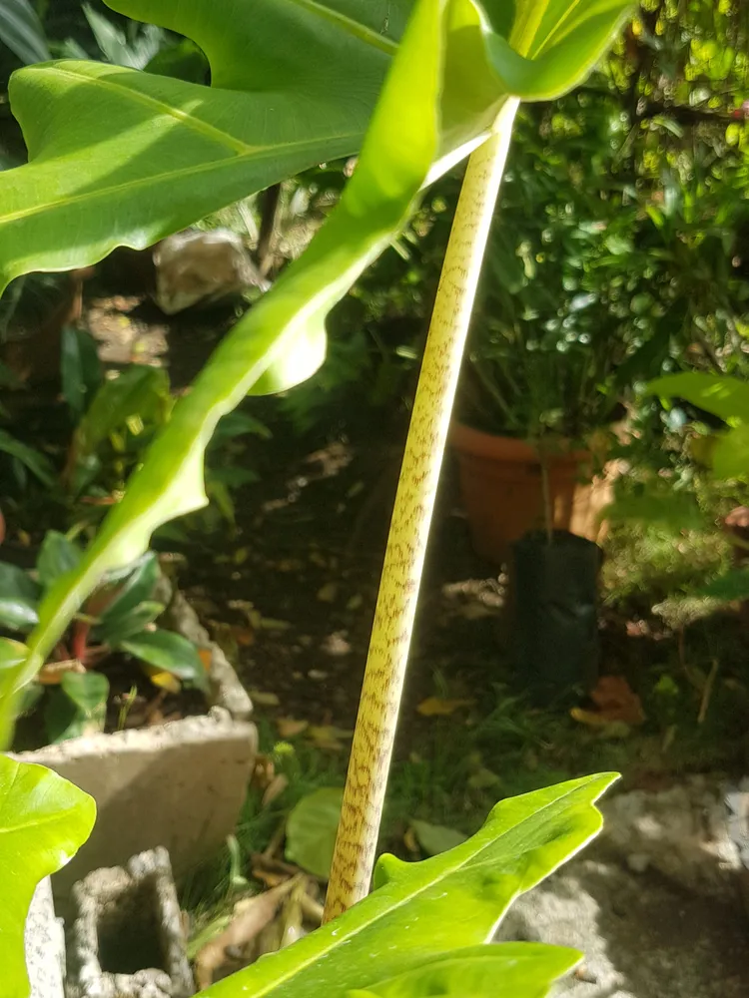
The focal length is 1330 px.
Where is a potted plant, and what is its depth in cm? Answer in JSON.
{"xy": [548, 336], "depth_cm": 220.3}
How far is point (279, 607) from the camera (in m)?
2.407
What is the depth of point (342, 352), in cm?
238.7
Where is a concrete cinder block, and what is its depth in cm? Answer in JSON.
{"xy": [157, 789], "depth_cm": 174.4}
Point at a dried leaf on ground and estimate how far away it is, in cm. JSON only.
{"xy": [240, 931], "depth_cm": 178.0}
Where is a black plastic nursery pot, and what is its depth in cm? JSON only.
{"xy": [554, 613], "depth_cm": 214.0}
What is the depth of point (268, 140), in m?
1.100
